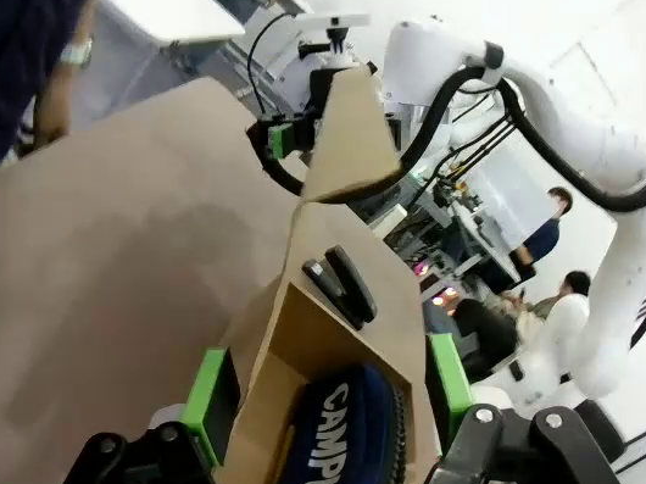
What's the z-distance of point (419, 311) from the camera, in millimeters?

Around 815 mm.

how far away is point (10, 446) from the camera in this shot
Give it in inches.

I'd estimate 7.8 in.

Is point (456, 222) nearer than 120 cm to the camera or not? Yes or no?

No.

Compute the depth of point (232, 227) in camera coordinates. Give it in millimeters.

Somewhere near 534 mm.

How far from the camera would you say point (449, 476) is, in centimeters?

Roughly 8.2 cm.

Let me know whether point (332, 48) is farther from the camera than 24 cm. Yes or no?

Yes.

